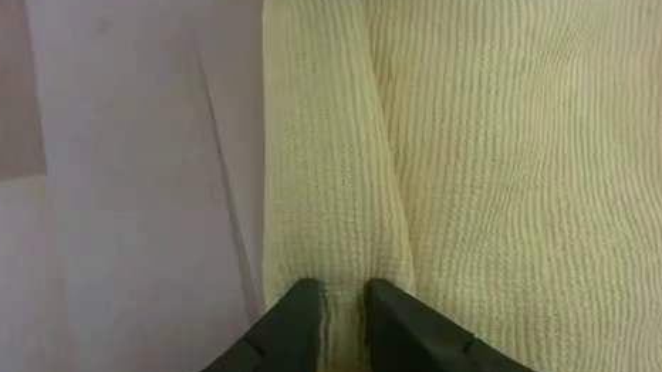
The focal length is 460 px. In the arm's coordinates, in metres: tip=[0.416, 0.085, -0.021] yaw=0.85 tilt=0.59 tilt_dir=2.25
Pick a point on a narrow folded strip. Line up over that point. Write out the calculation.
Narrow folded strip: pixel (338, 267)
Going straight down, the gripper lands at: (338, 296)
Offset right in the image ≈ -0.002 m
Offset up in the image ≈ 0.006 m
Image right, in the arm's axes = (cos(yaw), sin(yaw)) = (cos(0.85), sin(0.85)) = (0.660, 0.751)
Image up, in the arm's axes = (-sin(yaw), cos(yaw)) = (-0.751, 0.660)
Move = offset right × image right + offset up × image up = -0.002 × (0.660, 0.751) + 0.006 × (-0.751, 0.660) = (-0.006, 0.002) m
Goal = tip + move = (0.416, 0.085) + (-0.006, 0.002) = (0.410, 0.087) m
Distance to move = √((-0.006)² + 0.002²) = 0.006 m
Lined up to begin with (within 0.02 m)? 0.006 < 0.02, so yes
